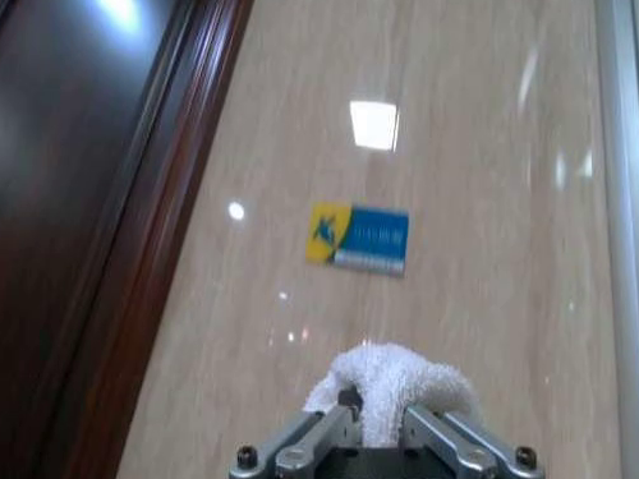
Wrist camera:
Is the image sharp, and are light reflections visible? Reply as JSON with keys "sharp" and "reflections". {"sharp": false, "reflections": true}
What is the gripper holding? A white fluffy cloth
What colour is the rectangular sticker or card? Blue and yellow
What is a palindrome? A palindrome is a word or phrase that reads the same forwards and backwards.
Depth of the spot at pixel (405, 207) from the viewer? 53 centimeters
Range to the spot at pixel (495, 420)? 42 centimeters
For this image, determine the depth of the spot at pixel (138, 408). 50 centimeters
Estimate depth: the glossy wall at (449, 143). 55 centimeters
